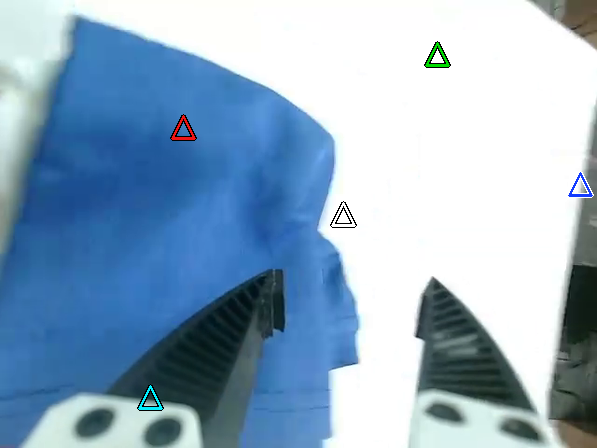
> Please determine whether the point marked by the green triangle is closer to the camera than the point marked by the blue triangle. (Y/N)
Y.
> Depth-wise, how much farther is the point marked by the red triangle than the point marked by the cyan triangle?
About 7.7 cm.
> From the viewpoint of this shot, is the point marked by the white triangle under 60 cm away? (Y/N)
Y.
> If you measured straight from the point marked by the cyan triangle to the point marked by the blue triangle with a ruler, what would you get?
About 38.4 cm.
